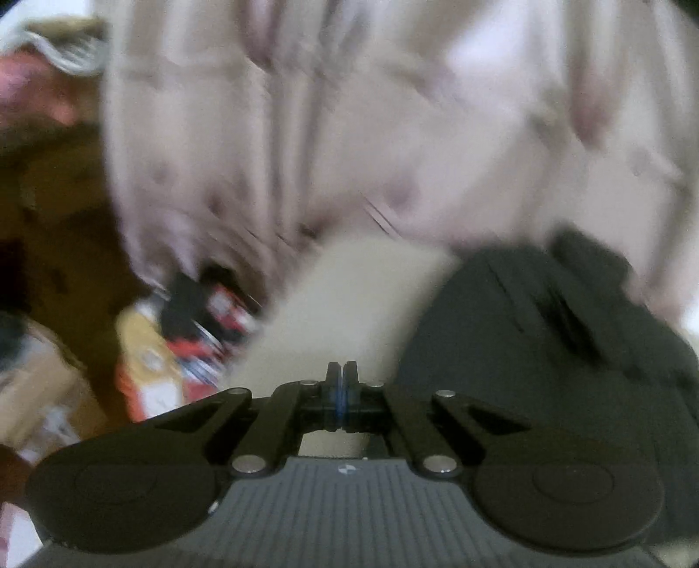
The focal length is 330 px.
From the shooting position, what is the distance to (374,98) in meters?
0.506

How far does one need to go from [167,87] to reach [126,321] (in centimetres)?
61.5

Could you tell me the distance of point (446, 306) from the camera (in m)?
0.305

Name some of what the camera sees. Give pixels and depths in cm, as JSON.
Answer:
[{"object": "jacket", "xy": [546, 350], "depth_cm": 35.8}]

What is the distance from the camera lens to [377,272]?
52.5 centimetres

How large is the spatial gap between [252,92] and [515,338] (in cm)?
57.5

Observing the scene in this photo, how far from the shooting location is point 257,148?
538mm

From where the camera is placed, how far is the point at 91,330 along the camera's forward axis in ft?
2.185

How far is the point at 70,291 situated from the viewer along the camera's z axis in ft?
1.892

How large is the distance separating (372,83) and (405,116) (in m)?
0.087

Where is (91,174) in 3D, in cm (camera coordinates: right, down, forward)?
(-54.3, -25.9, 50.9)

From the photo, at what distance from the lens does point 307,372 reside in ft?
1.061

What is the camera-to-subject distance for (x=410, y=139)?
1.824 ft

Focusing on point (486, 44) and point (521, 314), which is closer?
point (521, 314)

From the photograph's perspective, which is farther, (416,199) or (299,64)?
(416,199)

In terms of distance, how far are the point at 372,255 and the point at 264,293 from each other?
11.98 inches

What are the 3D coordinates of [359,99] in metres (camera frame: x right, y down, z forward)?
(0.027, -0.346, 0.505)
